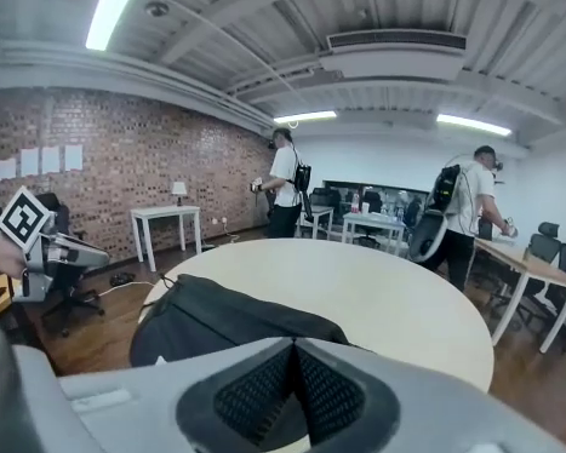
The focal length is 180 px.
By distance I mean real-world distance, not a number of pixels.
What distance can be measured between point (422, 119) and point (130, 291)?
5.424 metres

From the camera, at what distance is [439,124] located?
2.555 metres

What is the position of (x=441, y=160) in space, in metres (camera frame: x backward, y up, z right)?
(-3.083, 1.535, 3.385)

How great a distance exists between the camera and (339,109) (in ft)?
12.209

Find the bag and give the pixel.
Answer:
(221, 317)

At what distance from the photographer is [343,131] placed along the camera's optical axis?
3.570m

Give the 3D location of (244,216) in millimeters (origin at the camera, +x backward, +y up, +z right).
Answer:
(-4222, 245, -900)

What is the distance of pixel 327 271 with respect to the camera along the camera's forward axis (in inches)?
24.49

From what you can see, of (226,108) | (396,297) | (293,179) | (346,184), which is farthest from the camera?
(346,184)

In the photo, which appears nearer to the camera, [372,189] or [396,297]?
[396,297]

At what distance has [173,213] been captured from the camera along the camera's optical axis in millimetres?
2191

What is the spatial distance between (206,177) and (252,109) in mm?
1523

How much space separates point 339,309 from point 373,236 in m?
4.099

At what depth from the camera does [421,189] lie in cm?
347.7

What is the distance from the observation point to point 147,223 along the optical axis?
1.935m

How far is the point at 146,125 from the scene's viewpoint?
2.122 m

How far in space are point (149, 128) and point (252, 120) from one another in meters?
2.158

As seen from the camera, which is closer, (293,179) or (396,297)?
(396,297)
